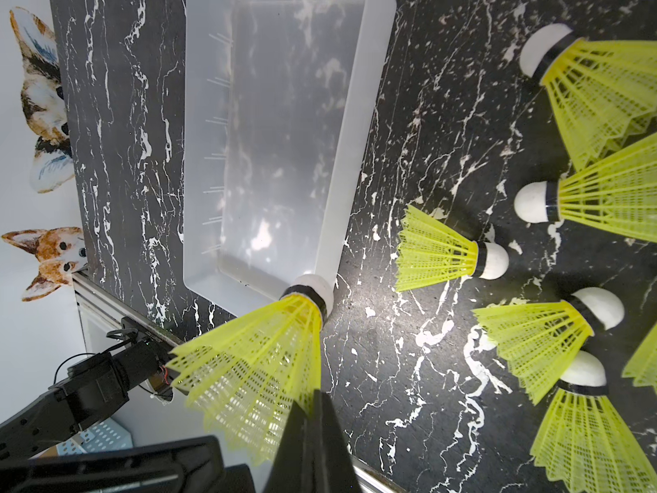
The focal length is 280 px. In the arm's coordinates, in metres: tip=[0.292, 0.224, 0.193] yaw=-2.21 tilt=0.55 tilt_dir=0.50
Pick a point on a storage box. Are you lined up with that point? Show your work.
Storage box: at (285, 128)
Where the gripper would land: (403, 281)
Error right in the image ~ -0.137 m
Error up in the image ~ 0.116 m
Image right, in the arm's axes = (cos(yaw), sin(yaw)) = (cos(-2.21), sin(-2.21)) = (-0.597, -0.803)
Image up, in the arm's axes = (-sin(yaw), cos(yaw)) = (0.803, -0.597)
Move = error right * image right + error up * image up = -0.137 * (-0.597, -0.803) + 0.116 * (0.803, -0.597) = (0.175, 0.041) m
Target = tip + move = (0.292, 0.224) + (0.175, 0.041) = (0.467, 0.265) m
Length of the move = sqrt(0.175**2 + 0.041**2) = 0.180 m
Lined up (within 0.02 m)? 0.180 >= 0.02, so no
